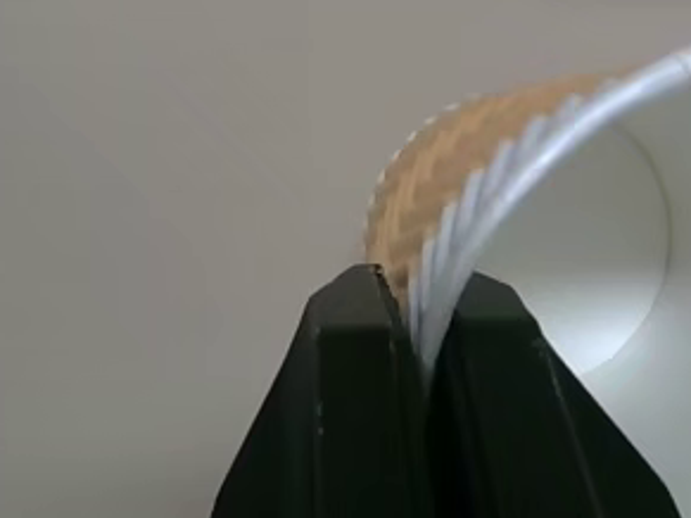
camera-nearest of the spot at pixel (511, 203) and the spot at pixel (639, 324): spot at pixel (511, 203)
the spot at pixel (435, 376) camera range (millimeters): 76
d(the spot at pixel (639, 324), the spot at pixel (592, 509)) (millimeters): 94
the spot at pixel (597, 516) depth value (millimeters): 65
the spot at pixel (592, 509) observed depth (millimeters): 65
